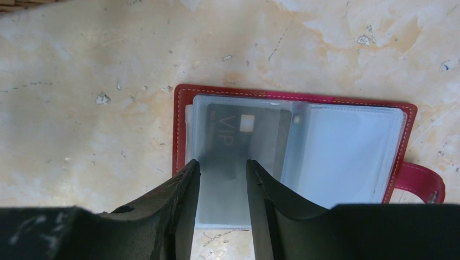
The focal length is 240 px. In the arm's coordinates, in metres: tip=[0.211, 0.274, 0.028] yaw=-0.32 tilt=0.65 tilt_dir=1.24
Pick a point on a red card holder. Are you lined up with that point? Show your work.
Red card holder: at (413, 178)
Where the gripper would land, going straight down: (224, 159)
Error right in the image ≈ 0.134 m
Error up in the image ≈ -0.016 m
Image right, in the arm's axes = (cos(yaw), sin(yaw)) = (cos(-0.32), sin(-0.32)) = (0.949, -0.315)
Image up, in the arm's axes = (-sin(yaw), cos(yaw)) = (0.315, 0.949)
Move = error right × image right + error up × image up = 0.134 × (0.949, -0.315) + (-0.016) × (0.315, 0.949) = (0.122, -0.057) m
Goal = tip + move = (0.211, 0.274) + (0.122, -0.057) = (0.333, 0.217) m
Distance to move = √(0.122² + (-0.057)²) = 0.135 m
Lined up (within 0.02 m)? 0.135 ≥ 0.02, so no
